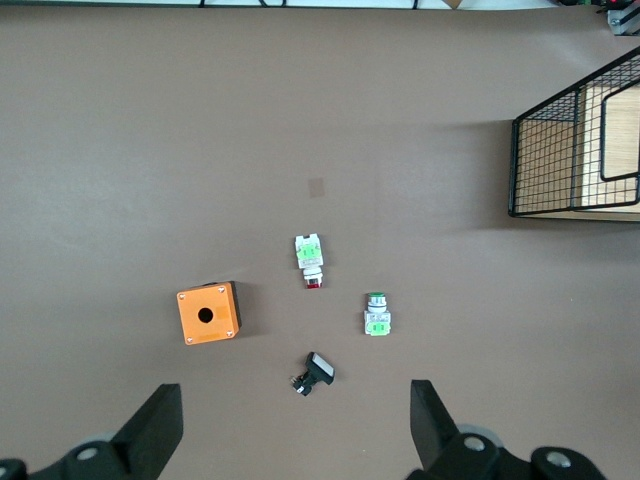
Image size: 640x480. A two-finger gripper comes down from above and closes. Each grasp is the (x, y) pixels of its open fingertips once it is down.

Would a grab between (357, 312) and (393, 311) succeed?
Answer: Yes

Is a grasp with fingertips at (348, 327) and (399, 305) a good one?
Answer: Yes

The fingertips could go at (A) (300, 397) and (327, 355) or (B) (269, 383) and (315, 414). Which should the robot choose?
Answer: A

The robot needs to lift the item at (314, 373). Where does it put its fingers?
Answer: [[293, 391], [329, 358]]

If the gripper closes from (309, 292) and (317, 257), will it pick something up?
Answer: No

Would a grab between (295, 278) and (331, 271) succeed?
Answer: Yes

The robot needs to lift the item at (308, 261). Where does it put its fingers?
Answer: [[293, 264], [328, 258]]

